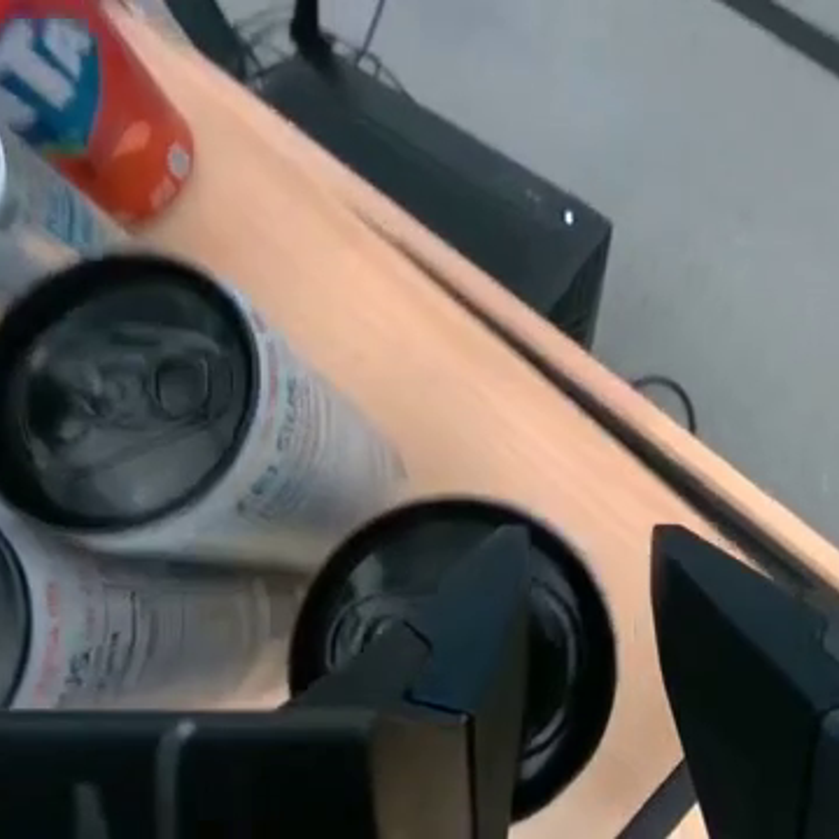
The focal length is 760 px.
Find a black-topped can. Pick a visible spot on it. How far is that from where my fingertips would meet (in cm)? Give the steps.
Where the fingertips would meet: pixel (598, 555), depth ≈ 10.9 cm
Black-topped can: pixel (171, 443), depth ≈ 13.9 cm
Forward = object depth - fingertip depth = 13.9 - 10.9 = 3.0 cm
Right of the fingertips ≈ -7.5 cm
Down from the fingertips ≈ -1.5 cm
Total distance = √(forward² + right² + down²) = √(3.0² + (-7.5)² + (-1.5)²) = 8.2 cm
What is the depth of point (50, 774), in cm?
3.7
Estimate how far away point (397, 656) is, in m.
0.068
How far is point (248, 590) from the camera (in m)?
0.221
